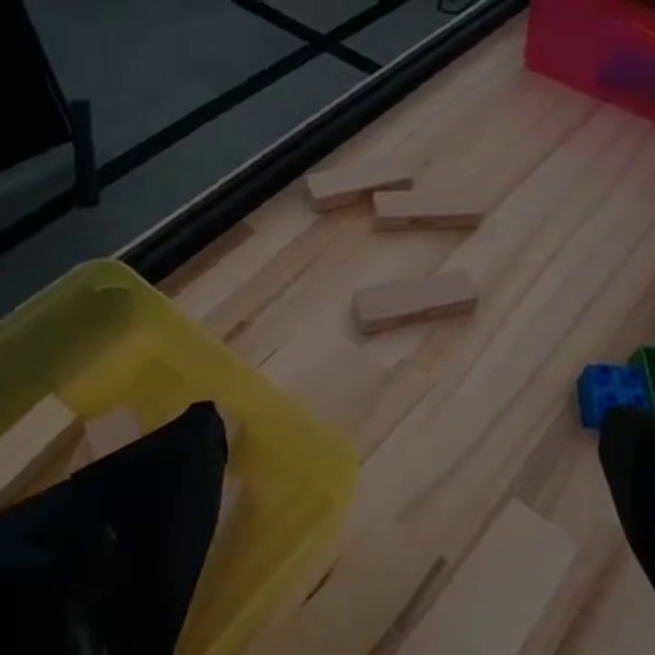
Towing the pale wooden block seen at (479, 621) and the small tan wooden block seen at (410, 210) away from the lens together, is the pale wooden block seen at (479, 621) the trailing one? yes
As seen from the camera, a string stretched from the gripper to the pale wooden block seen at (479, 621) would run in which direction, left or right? right
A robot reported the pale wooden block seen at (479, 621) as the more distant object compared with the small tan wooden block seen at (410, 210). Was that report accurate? no
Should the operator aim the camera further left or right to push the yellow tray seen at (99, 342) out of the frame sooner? right
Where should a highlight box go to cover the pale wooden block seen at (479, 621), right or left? right
